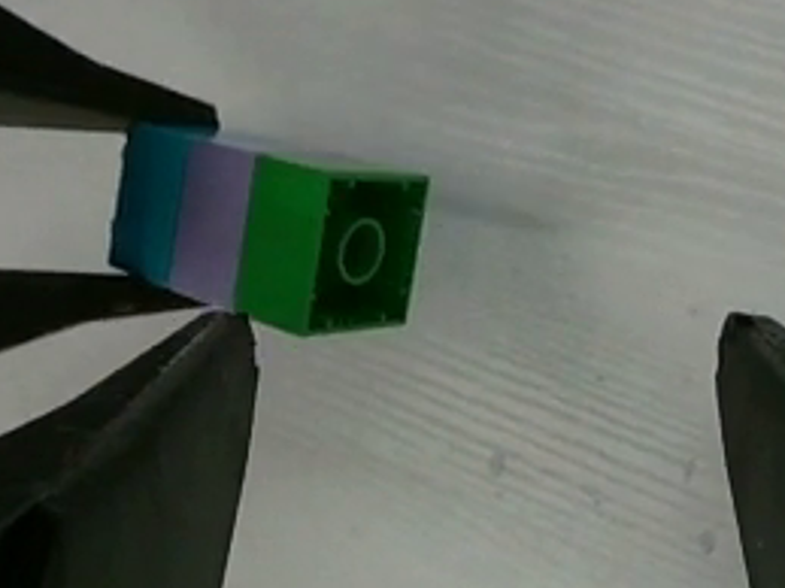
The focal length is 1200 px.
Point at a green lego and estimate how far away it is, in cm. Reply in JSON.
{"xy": [331, 234], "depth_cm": 22.6}
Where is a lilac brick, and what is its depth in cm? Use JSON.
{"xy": [219, 183], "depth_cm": 23.7}
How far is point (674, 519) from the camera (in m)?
0.262
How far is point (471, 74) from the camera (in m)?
0.281
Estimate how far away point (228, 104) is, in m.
0.318
